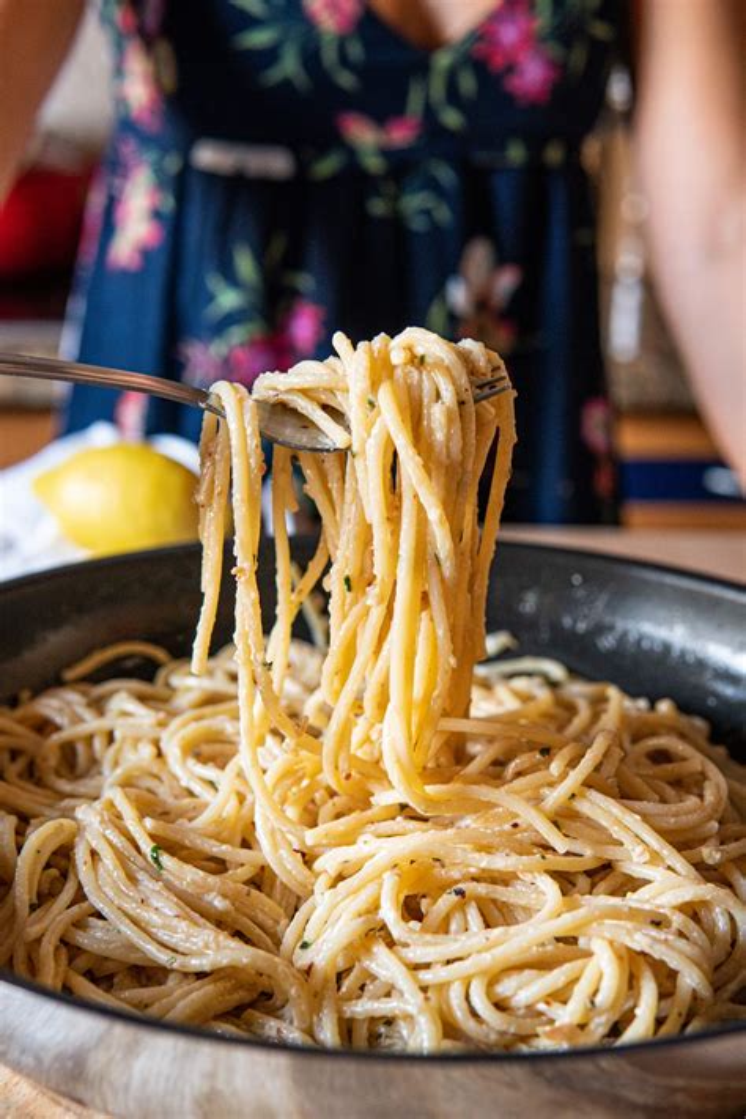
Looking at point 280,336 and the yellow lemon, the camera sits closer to the yellow lemon.
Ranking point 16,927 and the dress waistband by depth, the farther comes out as the dress waistband.
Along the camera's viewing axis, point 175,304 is 129.7 cm out.
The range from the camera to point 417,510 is 85.6 cm.
